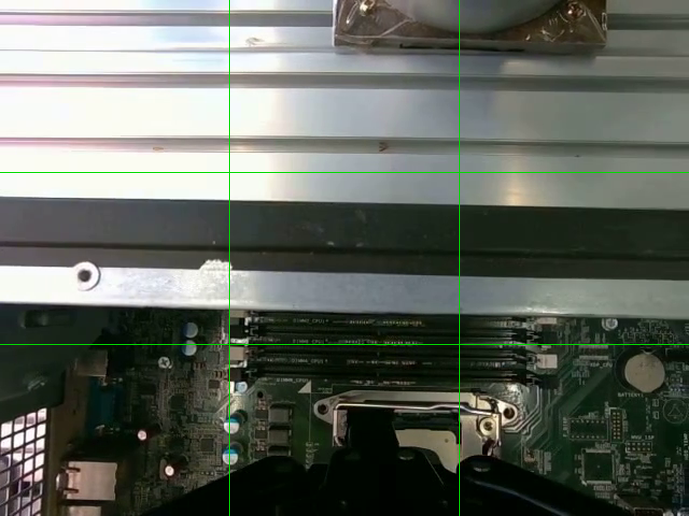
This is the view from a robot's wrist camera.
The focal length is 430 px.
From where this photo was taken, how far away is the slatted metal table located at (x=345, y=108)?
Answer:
25.6cm
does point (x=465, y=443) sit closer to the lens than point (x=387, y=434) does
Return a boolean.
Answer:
false
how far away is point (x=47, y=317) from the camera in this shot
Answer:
14.0cm
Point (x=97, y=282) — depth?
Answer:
7.3cm
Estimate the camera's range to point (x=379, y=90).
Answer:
25.6cm
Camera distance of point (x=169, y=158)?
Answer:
25.4cm
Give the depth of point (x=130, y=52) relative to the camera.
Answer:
25.7cm
